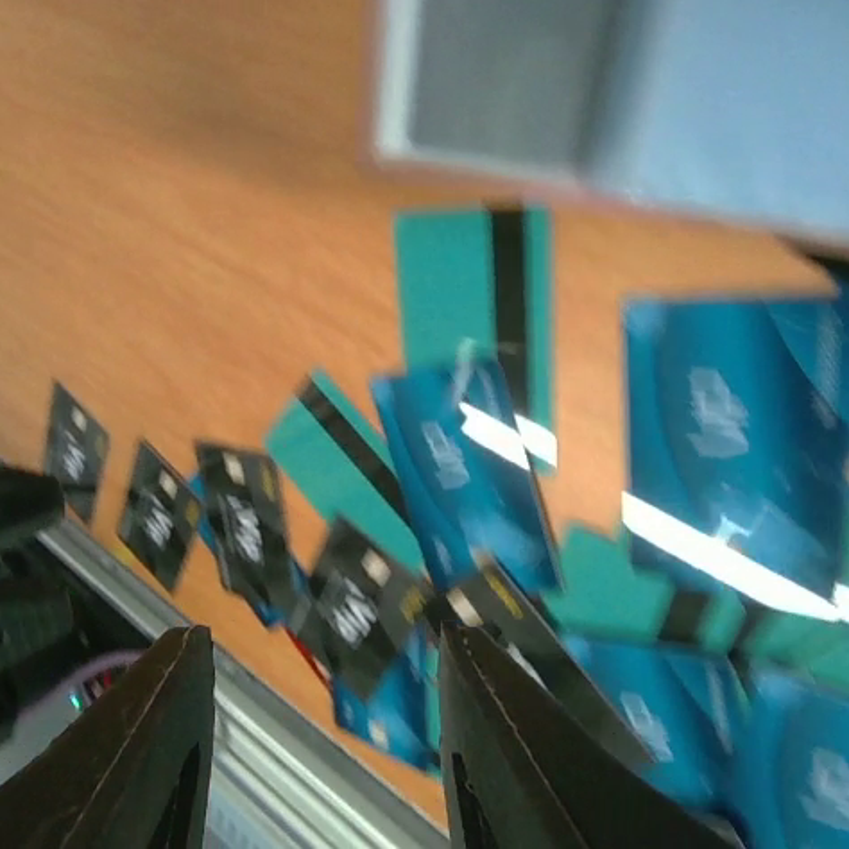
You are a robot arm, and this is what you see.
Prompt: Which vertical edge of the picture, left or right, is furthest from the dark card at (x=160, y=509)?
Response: right

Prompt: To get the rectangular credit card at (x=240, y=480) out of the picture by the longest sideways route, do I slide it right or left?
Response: right

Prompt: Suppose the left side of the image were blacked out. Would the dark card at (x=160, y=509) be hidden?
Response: yes

